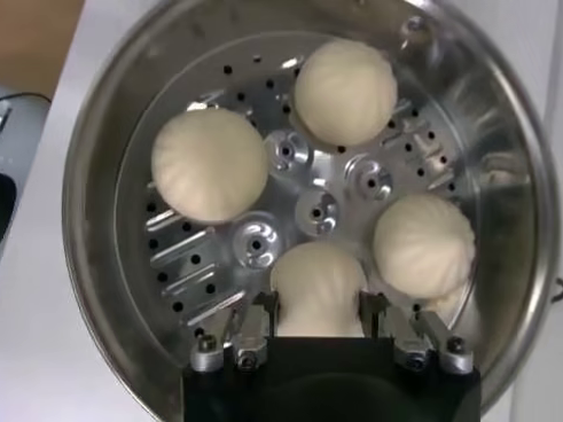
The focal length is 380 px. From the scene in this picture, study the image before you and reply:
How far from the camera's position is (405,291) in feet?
0.870

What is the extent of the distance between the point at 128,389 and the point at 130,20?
0.392m

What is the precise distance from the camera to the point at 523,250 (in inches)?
9.31

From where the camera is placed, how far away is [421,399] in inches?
4.96

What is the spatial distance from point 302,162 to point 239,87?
2.88 inches

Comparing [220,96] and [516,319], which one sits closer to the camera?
[516,319]

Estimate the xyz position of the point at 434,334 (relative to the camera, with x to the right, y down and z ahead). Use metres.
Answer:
(0.066, 0.053, 0.158)

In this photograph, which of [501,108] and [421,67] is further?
[421,67]

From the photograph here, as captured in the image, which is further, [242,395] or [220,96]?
[220,96]

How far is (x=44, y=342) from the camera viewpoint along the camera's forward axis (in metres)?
0.376

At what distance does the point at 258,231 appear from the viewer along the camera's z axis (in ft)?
0.890

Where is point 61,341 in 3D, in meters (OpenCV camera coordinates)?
(-0.216, 0.128, 0.378)

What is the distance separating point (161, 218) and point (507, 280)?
0.778ft

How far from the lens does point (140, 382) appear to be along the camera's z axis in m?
0.190

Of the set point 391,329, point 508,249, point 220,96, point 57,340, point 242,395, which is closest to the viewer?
point 242,395

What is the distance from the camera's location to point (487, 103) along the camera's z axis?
0.254 m

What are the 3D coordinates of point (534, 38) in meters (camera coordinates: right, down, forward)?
(0.358, -0.244, 0.508)

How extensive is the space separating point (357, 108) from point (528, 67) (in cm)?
40.1

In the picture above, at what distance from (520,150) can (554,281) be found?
0.286ft

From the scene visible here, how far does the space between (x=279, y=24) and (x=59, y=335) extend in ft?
1.160

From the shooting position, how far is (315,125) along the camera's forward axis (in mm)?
272

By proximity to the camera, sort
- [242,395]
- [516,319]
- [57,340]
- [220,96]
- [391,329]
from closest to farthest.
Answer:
1. [242,395]
2. [391,329]
3. [516,319]
4. [220,96]
5. [57,340]

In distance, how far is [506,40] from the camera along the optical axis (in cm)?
49.9
